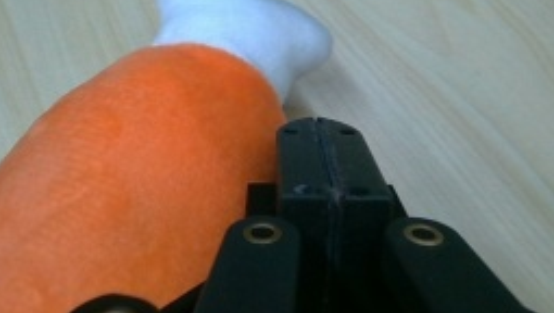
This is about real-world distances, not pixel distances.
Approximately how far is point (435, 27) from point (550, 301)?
9.6 cm

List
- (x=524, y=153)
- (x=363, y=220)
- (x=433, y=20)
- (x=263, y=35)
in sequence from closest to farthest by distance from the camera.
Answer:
1. (x=363, y=220)
2. (x=263, y=35)
3. (x=524, y=153)
4. (x=433, y=20)

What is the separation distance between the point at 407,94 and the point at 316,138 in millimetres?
75

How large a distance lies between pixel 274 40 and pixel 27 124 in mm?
88

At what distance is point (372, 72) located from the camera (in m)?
0.162

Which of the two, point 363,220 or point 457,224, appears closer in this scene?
point 363,220

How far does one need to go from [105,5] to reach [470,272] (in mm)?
163

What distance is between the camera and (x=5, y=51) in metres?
0.166

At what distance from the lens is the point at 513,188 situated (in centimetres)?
14.3

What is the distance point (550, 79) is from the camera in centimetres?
16.1

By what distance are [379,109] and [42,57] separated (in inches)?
4.71

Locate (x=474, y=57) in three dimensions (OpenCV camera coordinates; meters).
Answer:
(0.069, -0.035, 0.164)

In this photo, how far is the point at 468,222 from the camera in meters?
0.138

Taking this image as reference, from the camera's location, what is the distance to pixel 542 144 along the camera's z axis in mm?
150

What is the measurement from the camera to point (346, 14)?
17.3 cm

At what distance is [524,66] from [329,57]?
69 mm

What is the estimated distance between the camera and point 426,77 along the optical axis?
161mm

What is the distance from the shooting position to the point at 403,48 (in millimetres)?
166

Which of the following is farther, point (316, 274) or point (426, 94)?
point (426, 94)

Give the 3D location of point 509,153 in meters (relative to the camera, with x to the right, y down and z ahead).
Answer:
(0.072, -0.001, 0.148)

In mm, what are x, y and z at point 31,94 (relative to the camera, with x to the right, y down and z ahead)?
(-84, -21, 158)

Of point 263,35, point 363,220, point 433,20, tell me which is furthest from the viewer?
point 433,20

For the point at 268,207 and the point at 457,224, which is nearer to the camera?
the point at 268,207
